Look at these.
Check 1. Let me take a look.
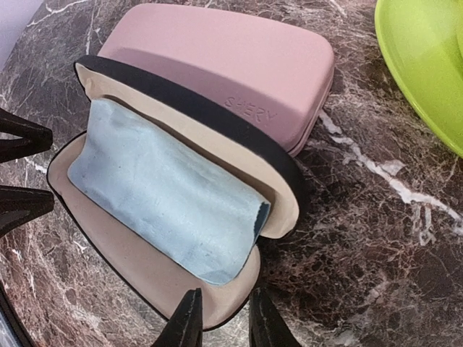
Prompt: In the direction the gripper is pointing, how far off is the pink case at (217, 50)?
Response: 2.9 in

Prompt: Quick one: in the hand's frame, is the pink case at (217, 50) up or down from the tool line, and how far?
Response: 3.7 in up

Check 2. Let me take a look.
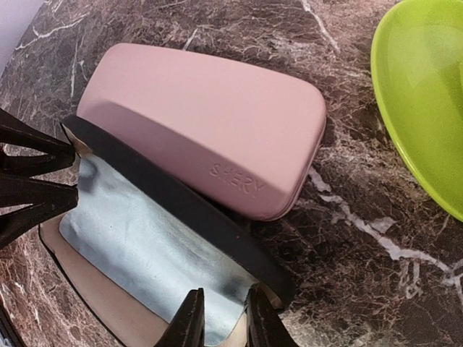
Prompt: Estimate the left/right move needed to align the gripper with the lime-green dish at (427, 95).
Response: 4.6 in to the right

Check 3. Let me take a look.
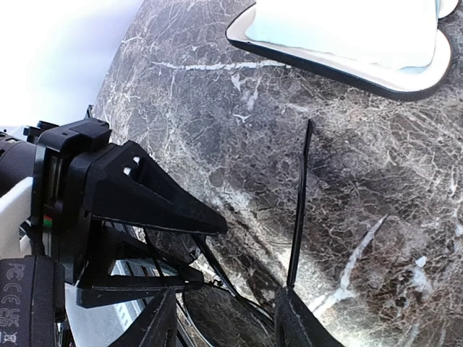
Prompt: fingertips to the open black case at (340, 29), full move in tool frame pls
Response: 2.8 in to the right, then 4.5 in up, then 3.5 in forward

